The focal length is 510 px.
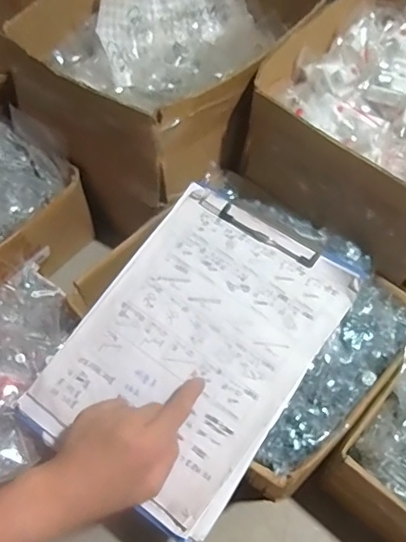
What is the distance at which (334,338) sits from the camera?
503mm

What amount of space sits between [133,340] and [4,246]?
0.193 meters

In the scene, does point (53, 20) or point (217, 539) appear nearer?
point (217, 539)

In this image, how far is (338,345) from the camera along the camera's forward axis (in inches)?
19.91

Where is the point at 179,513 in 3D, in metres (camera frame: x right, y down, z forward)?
(-0.021, 0.214, 0.430)

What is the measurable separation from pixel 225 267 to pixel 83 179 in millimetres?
242

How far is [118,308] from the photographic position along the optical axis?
52.3 centimetres

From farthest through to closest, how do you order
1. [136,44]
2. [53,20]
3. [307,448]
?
[136,44], [53,20], [307,448]

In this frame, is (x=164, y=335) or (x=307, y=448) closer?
(x=307, y=448)

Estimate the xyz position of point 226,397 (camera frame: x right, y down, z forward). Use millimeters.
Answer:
(22, 121, 470)

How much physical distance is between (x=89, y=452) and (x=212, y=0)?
62.7 centimetres

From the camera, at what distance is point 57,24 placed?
0.650 m

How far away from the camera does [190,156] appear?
59.6 centimetres

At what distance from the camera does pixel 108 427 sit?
0.409 metres

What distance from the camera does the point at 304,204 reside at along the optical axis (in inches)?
24.46

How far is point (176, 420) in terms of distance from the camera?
0.440 m

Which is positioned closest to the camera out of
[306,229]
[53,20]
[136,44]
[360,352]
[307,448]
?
[307,448]

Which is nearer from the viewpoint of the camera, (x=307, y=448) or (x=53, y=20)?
(x=307, y=448)

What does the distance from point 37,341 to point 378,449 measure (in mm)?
375

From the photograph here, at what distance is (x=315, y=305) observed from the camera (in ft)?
1.621

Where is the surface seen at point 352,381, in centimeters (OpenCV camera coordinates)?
(15.1, 11.2, 49.4)

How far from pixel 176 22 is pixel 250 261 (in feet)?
1.340

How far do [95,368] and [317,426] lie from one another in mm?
225
